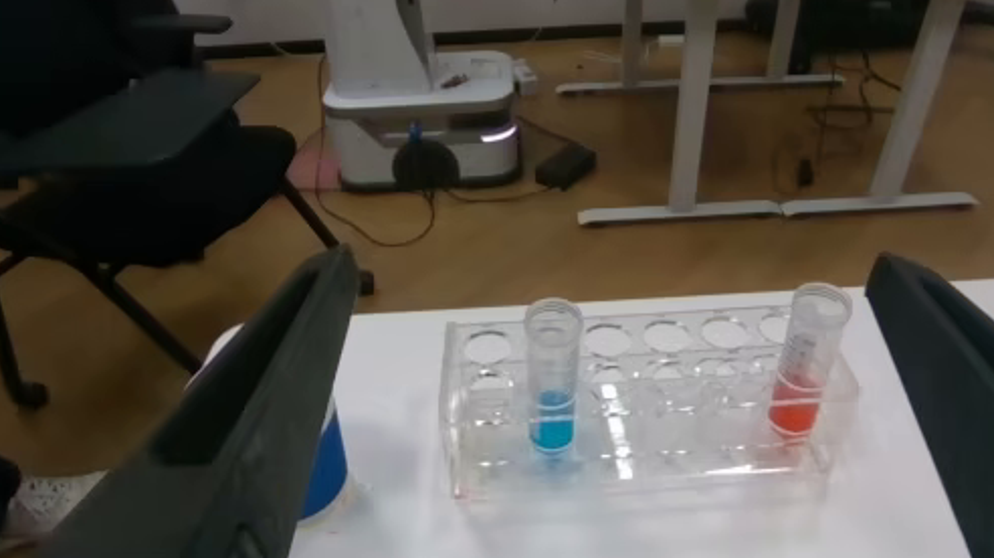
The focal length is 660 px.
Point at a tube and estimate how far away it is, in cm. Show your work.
Pixel: (552, 379)
Edges: (526, 382), (578, 382)
Size in pixels = 578 - 526 = 52 px
Real size ≈ 2.9 cm
Depth = focal length × real size / size in pixels = 660 × 2.9 / 52 = 36.8 cm
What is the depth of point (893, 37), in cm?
296.9
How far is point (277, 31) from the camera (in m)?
3.027
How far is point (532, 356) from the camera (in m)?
0.341
